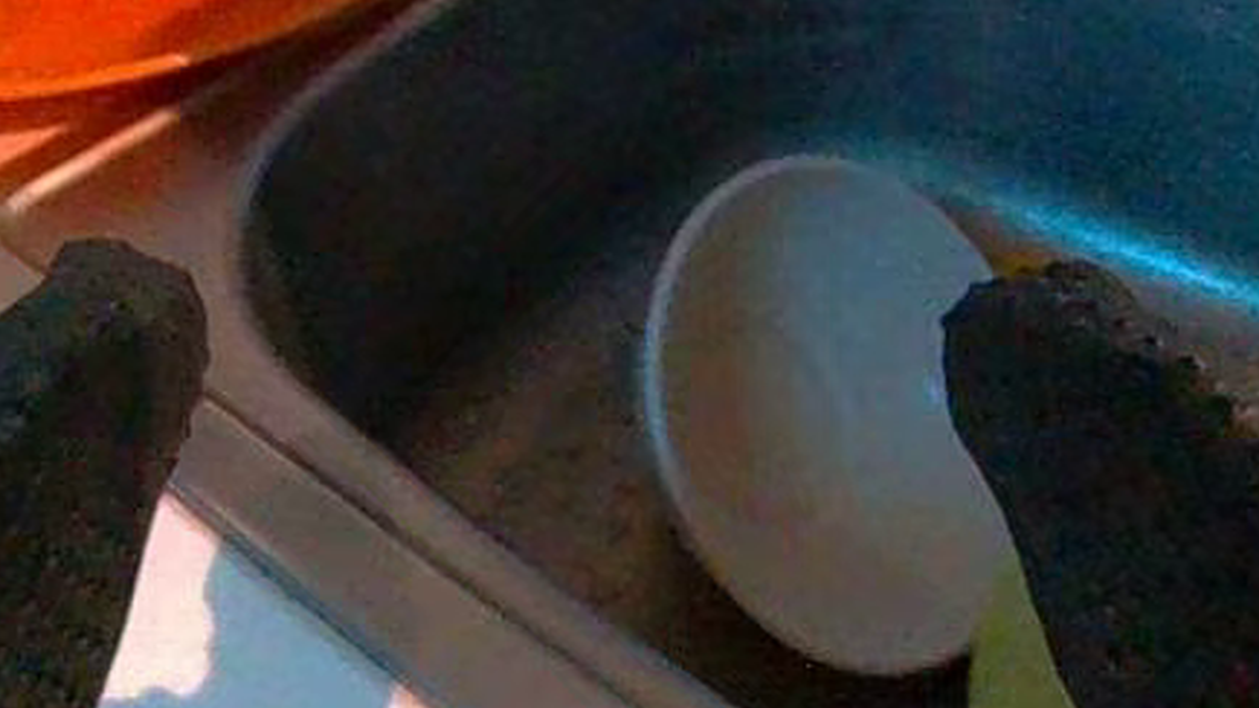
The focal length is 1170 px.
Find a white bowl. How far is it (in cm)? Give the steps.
Pixel: (825, 483)
Edge pixels: (801, 157), (839, 666)
Apparent size = √((839 - 801)² + (666 - 157)²) = 510 px
Actual size ≈ 16.0 cm
Depth = focal length × actual size / apparent size = 1170 × 16.0 / 510 = 36.7 cm
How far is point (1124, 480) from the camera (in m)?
0.08
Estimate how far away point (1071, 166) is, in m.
0.48
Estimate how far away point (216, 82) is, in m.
0.35
